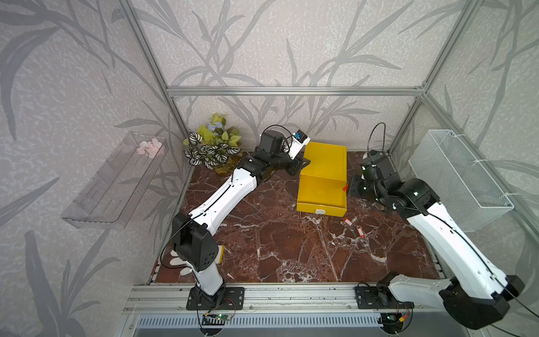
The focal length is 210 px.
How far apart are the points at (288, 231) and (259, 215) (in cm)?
15.3
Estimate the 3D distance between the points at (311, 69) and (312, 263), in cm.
82.0
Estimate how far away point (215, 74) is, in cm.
91.8
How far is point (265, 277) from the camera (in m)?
0.802
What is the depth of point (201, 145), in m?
0.923
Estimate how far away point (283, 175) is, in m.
1.111
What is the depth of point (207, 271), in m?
0.554
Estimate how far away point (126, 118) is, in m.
0.750
